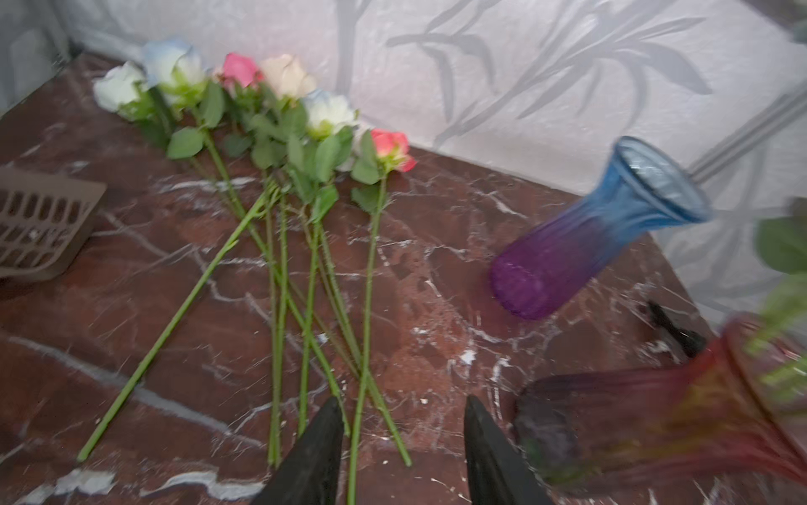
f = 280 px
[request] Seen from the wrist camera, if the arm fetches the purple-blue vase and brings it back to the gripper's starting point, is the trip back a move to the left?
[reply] yes
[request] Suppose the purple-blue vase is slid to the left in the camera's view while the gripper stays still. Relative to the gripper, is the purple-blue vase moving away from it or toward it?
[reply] toward it
